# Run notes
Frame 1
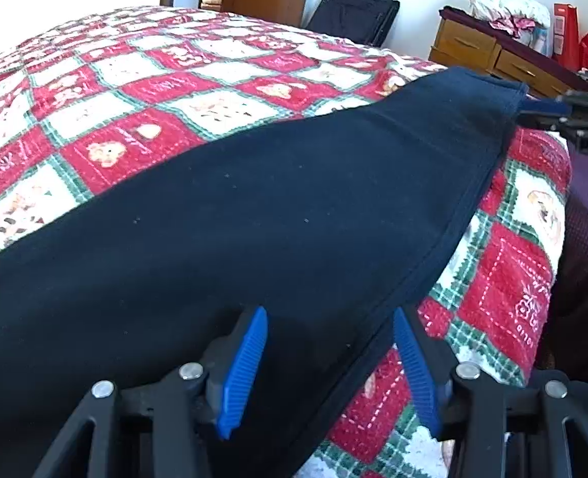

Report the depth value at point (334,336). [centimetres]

12.8 cm

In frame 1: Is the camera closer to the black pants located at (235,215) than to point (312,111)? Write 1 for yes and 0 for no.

1

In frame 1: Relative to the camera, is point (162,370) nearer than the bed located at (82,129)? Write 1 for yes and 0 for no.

1

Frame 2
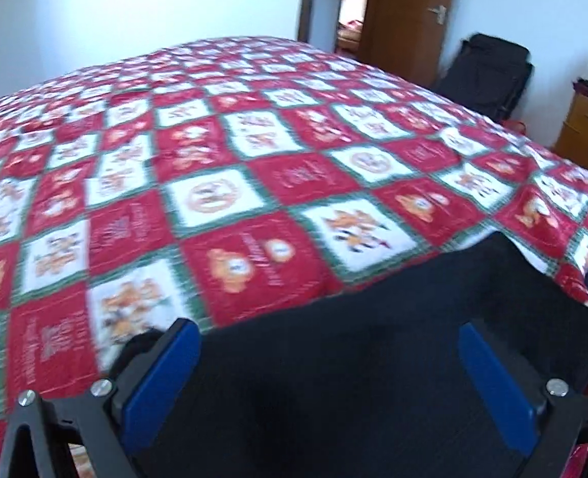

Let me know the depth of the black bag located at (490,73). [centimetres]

157.7 cm

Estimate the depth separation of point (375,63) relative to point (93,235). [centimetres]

230.2 cm

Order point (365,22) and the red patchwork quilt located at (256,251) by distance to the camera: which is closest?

The red patchwork quilt located at (256,251)

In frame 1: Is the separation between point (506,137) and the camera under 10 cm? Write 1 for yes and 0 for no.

0

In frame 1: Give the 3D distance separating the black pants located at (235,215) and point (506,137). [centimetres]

26.8 cm

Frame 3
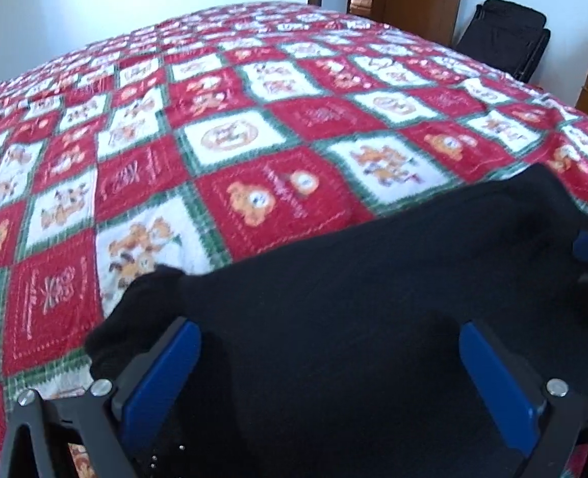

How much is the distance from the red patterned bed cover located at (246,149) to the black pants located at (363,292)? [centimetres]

16.8 cm

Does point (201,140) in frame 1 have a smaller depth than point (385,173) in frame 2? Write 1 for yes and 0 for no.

1

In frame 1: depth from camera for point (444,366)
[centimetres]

7.4 cm

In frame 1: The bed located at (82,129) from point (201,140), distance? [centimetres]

12.0 cm

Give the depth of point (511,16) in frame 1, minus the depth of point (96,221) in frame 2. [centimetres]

67.5 cm

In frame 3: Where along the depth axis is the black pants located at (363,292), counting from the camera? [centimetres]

12.4 cm

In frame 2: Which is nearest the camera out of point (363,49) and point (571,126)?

Point (571,126)

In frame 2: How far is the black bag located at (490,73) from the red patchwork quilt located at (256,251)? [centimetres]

220.7 cm

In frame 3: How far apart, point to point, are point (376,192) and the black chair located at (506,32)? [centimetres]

220.0 cm

